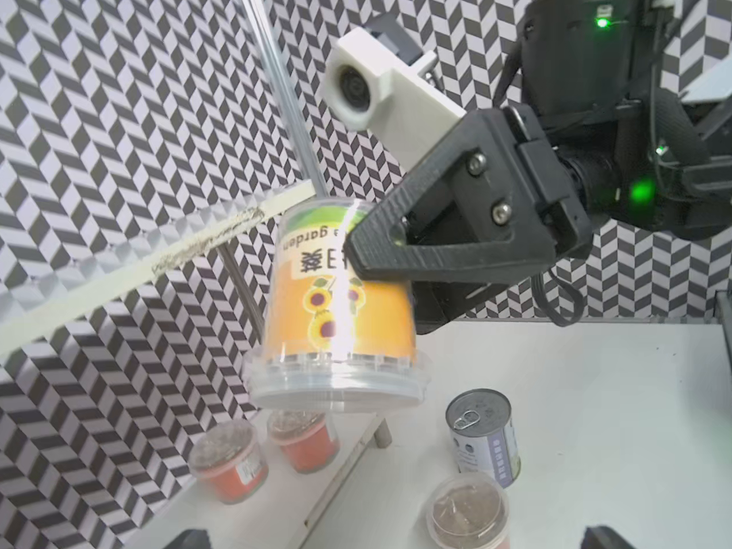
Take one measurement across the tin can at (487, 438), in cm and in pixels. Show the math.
Physical span ≈ 6.4 cm
Endpoints: (453, 444), (514, 434)
Span in pixels = √((514 − 453)² + (444 − 434)²) = 62 px
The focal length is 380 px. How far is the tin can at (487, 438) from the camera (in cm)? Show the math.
Distance from the camera = focal length × physical span ÷ span in pixels = 380 × 6.4 ÷ 62 = 39.2 cm
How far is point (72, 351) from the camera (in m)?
0.518
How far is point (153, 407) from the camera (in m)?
0.606
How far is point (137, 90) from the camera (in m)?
0.576
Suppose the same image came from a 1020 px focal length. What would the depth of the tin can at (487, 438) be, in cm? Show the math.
Distance from the camera = focal length × physical span ÷ span in pixels = 1020 × 6.4 ÷ 62 = 105.3 cm
